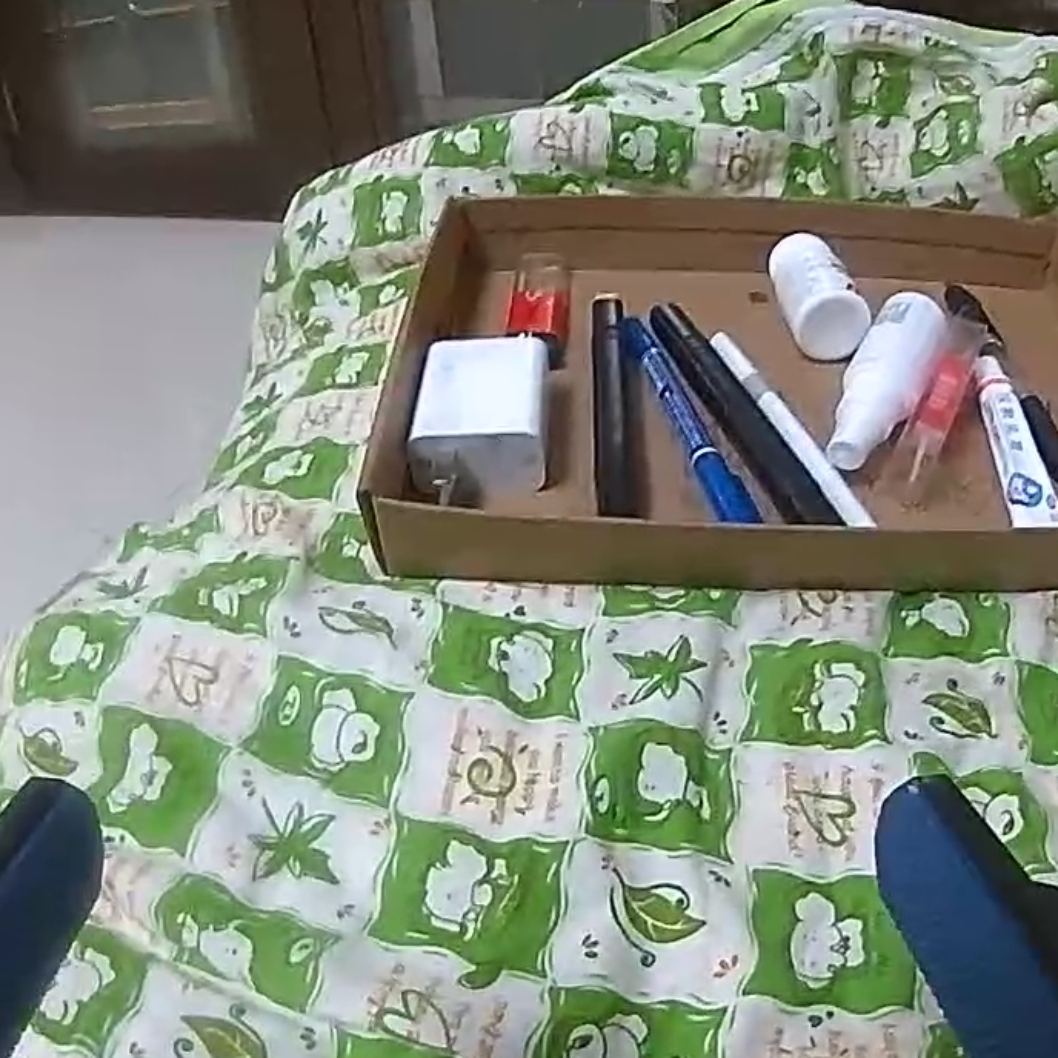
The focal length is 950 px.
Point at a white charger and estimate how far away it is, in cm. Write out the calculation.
Location: (477, 443)
Edges: (412, 419), (543, 419)
Size in the image = 543 - 412 = 131 px
Physical size: about 4.5 cm
Depth = focal length * physical size / size in the image = 950 * 4.5 / 131 = 32.6 cm
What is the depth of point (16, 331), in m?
1.461
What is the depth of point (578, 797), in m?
0.238
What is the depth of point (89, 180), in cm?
177.6
